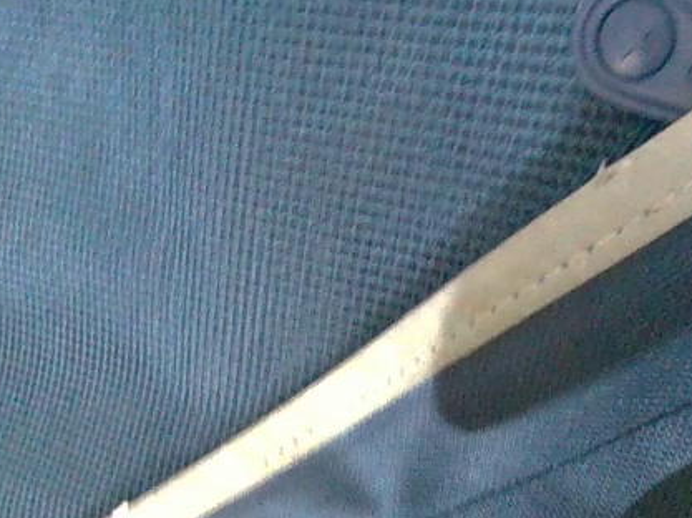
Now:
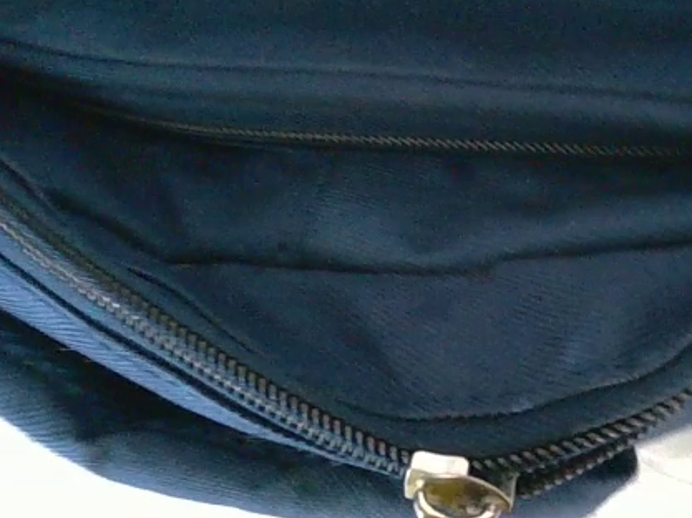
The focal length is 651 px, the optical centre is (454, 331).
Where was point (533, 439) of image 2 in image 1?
moved
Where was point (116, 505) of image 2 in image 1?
out of view
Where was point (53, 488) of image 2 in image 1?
out of view
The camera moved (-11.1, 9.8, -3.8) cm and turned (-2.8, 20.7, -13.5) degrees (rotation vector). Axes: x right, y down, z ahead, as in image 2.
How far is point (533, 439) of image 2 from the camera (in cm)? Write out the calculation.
Same point in image 1: it moved, so can't triangulate
Depth: about 10.3 cm
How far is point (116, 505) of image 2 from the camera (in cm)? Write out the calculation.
Same point in image 1: out of view, so can't triangulate
Depth: about 19.6 cm
